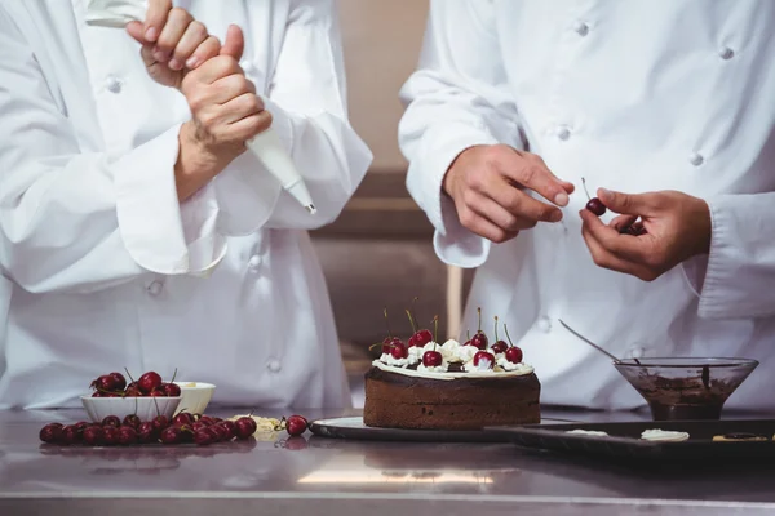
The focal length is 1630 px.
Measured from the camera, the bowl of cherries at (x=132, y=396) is 1.8 metres away.
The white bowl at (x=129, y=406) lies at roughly 1.8 metres from the camera.
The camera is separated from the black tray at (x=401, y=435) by 1.8 metres.
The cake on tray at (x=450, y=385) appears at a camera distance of 1.9 metres.
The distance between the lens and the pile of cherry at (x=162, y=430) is 1.8 metres.
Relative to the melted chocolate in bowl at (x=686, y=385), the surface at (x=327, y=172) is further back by 0.5 metres.
